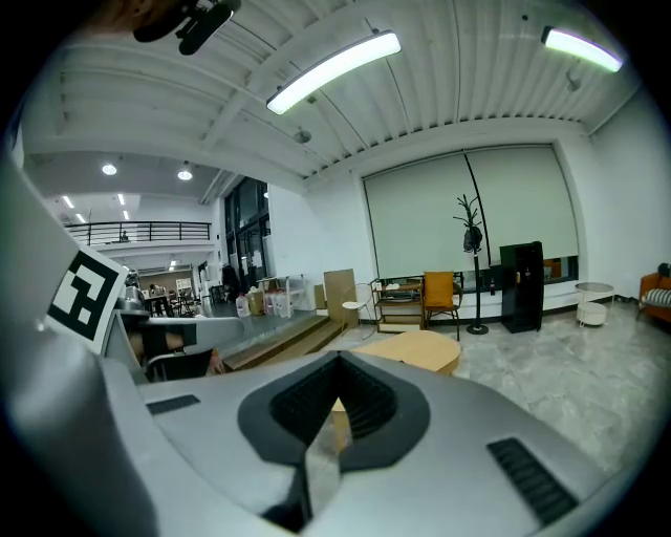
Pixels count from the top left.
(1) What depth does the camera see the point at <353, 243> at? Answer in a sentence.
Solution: Along the camera's viewing axis, the point at <353, 243> is 2.66m out.
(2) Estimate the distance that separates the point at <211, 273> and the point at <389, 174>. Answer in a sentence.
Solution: As the crow flies, the point at <211, 273> to the point at <389, 174> is 7.59m.
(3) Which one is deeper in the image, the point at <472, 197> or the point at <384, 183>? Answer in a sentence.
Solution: Of the two, the point at <384, 183> and the point at <472, 197>, the farther is the point at <384, 183>.
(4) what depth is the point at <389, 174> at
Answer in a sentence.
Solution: Looking through the camera, the point at <389, 174> is about 2.40m away.
